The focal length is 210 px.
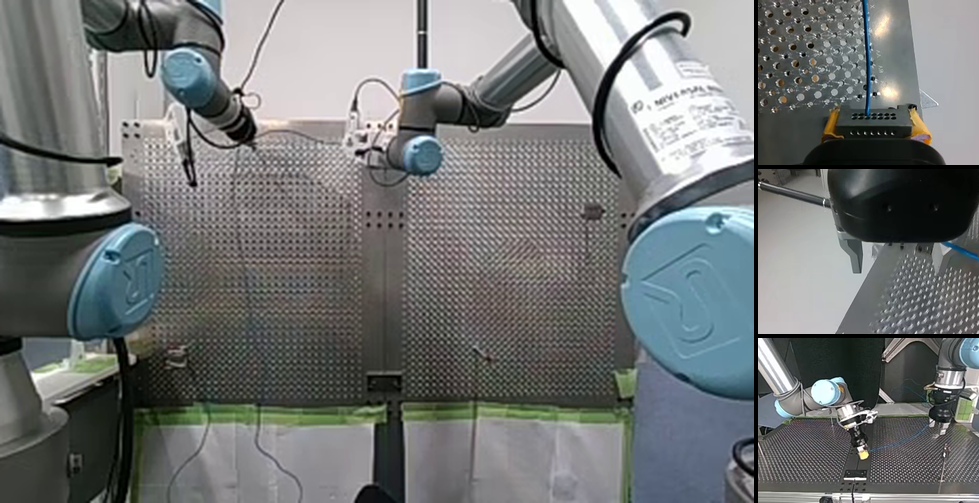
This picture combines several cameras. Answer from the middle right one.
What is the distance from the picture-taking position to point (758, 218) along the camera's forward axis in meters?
1.753

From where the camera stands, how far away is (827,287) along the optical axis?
4.185 ft

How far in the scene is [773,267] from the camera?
137.9 centimetres

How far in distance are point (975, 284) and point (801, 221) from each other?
1556 mm

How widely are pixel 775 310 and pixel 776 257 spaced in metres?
0.413

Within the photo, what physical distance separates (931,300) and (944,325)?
2.07 inches

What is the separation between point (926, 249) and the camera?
0.491 meters

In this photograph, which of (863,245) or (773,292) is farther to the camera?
(773,292)

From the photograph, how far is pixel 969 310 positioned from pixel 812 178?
7.213 feet

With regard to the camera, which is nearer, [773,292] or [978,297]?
[978,297]

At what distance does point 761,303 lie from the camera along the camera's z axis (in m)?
1.182

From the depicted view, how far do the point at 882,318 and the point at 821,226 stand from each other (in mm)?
1435

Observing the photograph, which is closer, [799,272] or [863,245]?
[863,245]

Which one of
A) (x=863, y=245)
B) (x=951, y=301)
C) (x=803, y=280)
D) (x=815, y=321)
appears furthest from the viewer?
(x=803, y=280)

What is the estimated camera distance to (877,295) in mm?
398

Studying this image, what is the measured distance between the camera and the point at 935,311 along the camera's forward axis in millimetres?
374

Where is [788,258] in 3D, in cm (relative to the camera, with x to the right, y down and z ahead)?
(-52.7, 4.9, 143.6)

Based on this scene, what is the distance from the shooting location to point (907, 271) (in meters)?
0.446

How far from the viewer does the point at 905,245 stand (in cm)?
50.8

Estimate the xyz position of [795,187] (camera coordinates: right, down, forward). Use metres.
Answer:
(-0.690, -0.607, 2.082)

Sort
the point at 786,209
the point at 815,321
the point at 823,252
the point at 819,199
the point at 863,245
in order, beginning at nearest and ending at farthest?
the point at 863,245
the point at 819,199
the point at 815,321
the point at 823,252
the point at 786,209

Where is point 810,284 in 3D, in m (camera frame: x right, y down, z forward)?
(-0.347, 0.199, 1.291)

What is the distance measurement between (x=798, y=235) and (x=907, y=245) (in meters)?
1.271
